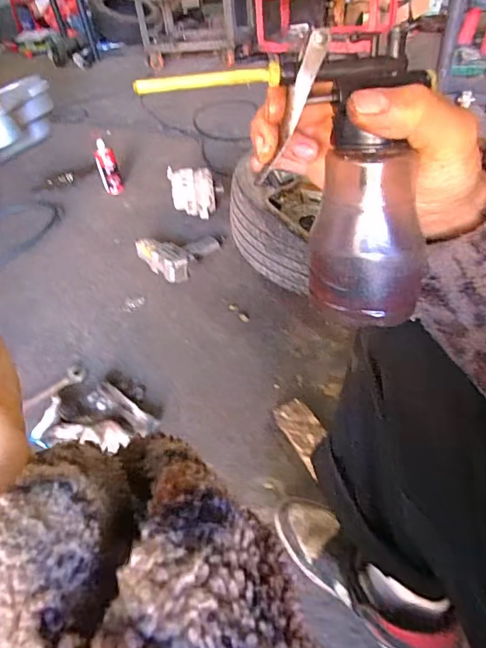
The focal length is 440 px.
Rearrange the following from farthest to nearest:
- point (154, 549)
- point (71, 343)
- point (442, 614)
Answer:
1. point (71, 343)
2. point (442, 614)
3. point (154, 549)

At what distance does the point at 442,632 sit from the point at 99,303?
2.936 feet

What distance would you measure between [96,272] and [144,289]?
202 mm

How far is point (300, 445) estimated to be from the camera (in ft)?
2.928

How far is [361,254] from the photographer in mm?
247

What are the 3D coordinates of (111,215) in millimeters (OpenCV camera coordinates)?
(-474, -393, 1481)

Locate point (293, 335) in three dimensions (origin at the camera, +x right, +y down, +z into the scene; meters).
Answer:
(0.110, 0.017, 1.098)

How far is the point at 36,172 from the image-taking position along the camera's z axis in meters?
1.743

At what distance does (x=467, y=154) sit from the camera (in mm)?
232

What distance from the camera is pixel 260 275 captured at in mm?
1209

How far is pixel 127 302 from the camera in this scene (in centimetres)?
111.8

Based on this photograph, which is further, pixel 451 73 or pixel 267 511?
pixel 451 73

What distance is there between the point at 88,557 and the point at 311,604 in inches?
30.50

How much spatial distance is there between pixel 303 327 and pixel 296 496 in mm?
407

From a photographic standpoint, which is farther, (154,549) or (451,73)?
(451,73)

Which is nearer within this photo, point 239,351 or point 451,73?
point 239,351

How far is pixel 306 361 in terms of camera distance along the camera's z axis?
1052 mm

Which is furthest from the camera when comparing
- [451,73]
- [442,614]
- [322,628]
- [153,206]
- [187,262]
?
[451,73]

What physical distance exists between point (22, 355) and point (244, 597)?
41.57 inches

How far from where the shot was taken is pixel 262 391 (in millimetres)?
987

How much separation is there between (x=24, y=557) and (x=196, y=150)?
6.855ft

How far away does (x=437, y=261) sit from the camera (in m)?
0.302

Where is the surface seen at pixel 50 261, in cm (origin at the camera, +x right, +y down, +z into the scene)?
(-58.9, -19.2, 125.7)
